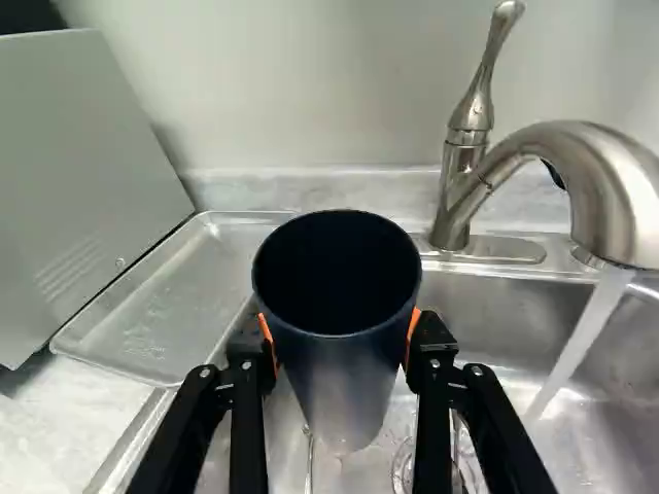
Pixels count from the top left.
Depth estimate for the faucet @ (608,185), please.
4.7 inches
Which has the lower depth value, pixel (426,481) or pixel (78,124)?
pixel (426,481)
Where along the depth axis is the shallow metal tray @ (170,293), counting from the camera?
14.7 inches
